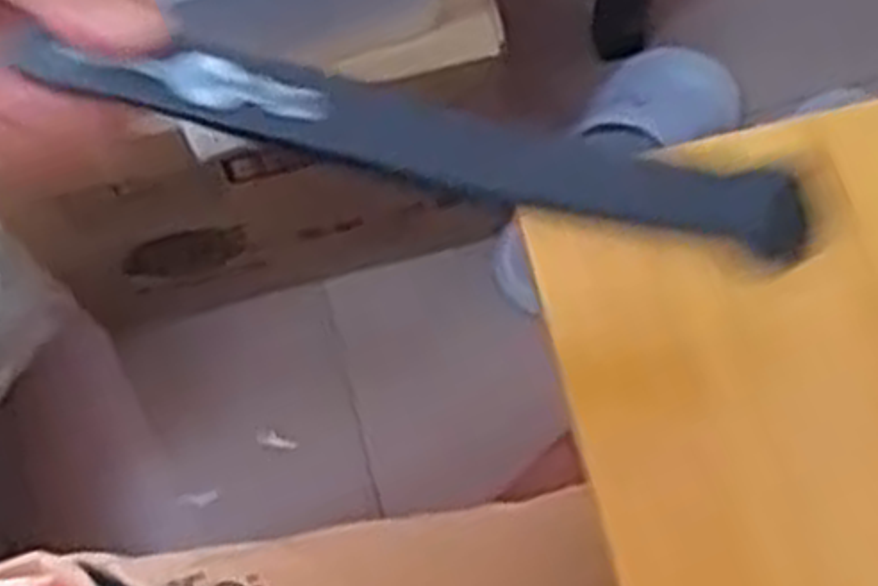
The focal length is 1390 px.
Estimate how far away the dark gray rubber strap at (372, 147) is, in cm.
33.4
